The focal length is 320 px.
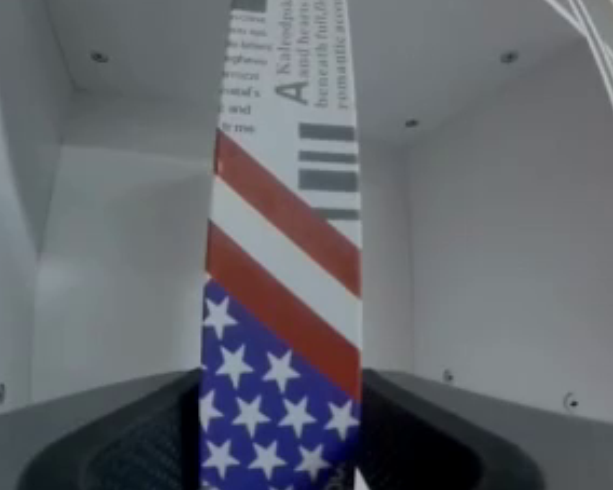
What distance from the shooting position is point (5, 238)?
16.1 centimetres

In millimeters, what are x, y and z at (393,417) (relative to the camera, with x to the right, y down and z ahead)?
(21, 40, 72)

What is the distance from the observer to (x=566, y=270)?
0.22 m

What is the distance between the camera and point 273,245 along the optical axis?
7.5 cm

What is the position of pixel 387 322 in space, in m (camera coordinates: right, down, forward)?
(0.089, 0.086, 0.355)

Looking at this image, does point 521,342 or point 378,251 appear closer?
point 521,342

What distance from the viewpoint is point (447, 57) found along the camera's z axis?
0.750ft

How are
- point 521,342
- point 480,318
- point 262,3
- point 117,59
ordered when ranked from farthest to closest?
point 480,318, point 521,342, point 117,59, point 262,3

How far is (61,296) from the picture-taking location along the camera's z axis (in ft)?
0.74

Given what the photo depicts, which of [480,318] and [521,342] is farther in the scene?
[480,318]

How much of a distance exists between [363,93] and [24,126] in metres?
0.28

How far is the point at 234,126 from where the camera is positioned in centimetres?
7.7

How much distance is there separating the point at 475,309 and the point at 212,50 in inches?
12.78

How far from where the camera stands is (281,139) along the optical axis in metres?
0.08

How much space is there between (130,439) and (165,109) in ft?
0.97

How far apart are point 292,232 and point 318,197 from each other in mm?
11

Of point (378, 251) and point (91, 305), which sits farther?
point (378, 251)

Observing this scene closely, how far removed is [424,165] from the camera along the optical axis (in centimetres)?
36.7

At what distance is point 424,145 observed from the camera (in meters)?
0.36

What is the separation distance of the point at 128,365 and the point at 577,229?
0.37 metres

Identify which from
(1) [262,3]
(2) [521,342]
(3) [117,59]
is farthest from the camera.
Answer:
(2) [521,342]

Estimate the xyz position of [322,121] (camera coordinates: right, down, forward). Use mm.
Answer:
(5, -32, 81)

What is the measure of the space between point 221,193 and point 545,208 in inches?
10.57
